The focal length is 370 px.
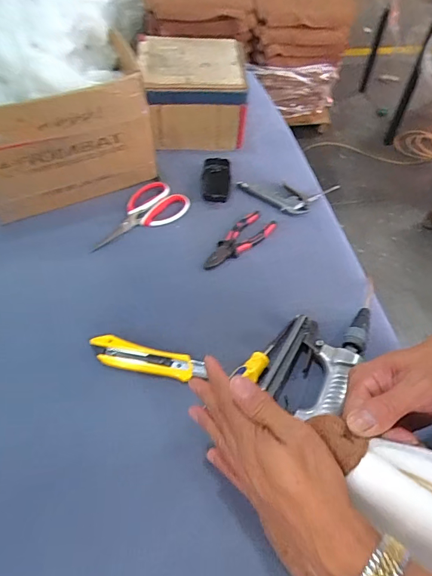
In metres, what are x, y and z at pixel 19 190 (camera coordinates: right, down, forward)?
(-0.319, -0.159, 0.608)

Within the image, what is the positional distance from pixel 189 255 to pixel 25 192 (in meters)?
0.29

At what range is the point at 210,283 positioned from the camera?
572 millimetres

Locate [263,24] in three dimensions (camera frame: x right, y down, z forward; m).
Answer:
(0.211, -1.165, 1.654)

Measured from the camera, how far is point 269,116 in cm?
89.9

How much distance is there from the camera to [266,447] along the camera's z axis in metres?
0.26

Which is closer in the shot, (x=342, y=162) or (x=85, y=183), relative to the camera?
(x=85, y=183)

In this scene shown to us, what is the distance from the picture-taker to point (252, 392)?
28.7 cm

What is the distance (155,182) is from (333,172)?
5.031ft

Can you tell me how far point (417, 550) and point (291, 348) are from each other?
271 millimetres

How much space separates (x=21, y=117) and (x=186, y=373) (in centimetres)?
41.8

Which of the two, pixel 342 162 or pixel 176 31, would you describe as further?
pixel 342 162

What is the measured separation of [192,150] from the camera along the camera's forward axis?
0.78 metres

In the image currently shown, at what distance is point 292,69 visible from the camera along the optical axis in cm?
179.0

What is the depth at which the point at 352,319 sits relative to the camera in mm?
562

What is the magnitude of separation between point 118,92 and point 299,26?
1588mm

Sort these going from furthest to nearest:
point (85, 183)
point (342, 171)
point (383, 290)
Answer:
point (342, 171) → point (383, 290) → point (85, 183)

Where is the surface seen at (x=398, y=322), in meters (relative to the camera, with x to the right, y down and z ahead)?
(0.703, 0.131, 1.443)

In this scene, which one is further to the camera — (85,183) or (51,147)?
(85,183)

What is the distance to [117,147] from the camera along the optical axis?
24.63 inches

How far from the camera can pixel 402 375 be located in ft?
0.96

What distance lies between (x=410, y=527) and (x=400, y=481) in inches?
1.06

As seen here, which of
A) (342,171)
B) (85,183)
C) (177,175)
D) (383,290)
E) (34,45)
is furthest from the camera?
(342,171)
